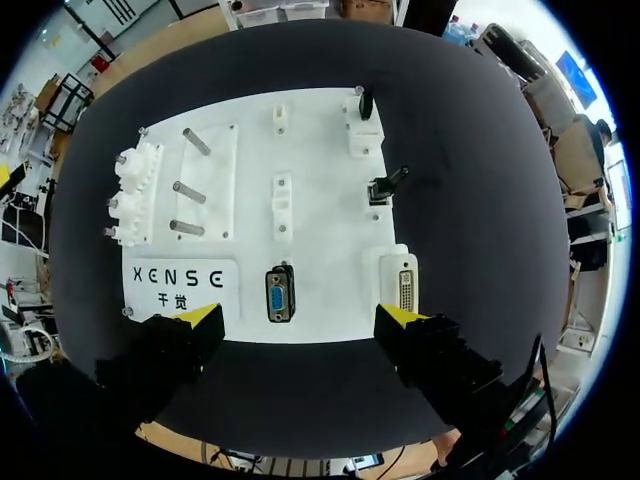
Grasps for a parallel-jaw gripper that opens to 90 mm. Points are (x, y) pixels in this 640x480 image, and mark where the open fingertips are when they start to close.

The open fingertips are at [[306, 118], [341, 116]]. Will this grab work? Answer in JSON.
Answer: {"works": false, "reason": "misses"}

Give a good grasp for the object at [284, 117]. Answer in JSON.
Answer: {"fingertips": [[263, 121], [298, 120]]}

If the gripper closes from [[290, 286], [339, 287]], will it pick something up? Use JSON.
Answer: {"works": false, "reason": "finger_hits_object"}

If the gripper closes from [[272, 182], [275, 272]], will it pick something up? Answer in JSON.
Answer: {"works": false, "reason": "finger_hits_object"}

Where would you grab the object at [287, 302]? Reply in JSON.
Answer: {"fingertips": [[261, 290], [308, 290]]}

